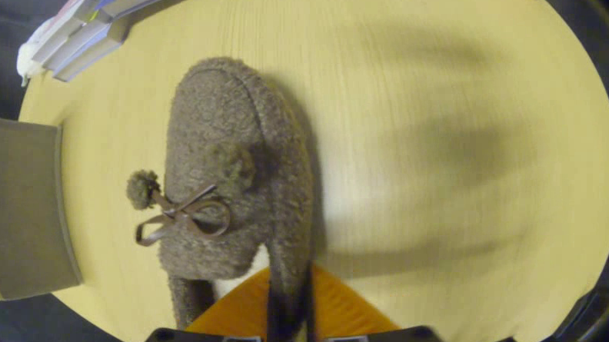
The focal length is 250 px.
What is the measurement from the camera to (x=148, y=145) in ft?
0.639

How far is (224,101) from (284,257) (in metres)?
0.099

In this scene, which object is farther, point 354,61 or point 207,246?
point 354,61

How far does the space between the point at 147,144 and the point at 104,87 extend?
0.453 feet

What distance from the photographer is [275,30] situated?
0.189 meters

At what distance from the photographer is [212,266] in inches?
4.31

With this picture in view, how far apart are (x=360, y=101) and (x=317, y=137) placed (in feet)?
0.146

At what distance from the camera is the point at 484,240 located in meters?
0.150

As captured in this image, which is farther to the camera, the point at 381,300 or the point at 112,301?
the point at 112,301

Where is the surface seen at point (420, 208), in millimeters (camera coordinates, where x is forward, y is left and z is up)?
(160, -80, -29)

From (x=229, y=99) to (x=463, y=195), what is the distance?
0.562 ft

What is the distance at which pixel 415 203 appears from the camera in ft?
0.529

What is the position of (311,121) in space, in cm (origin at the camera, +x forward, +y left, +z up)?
(17.6, -0.5, 4.1)

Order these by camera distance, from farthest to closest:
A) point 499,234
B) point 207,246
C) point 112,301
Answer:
point 112,301, point 499,234, point 207,246

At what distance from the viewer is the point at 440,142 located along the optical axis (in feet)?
0.533

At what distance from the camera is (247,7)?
0.651 feet

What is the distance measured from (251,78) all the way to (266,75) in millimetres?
59

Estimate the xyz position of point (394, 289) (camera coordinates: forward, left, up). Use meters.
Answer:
(0.156, -0.066, -0.098)

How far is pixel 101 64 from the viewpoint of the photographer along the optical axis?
0.755 feet

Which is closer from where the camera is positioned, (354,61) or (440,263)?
(440,263)

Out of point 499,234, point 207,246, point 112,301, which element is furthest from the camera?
point 112,301

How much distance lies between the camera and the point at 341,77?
17.6 cm

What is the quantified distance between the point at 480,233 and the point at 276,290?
0.154 metres
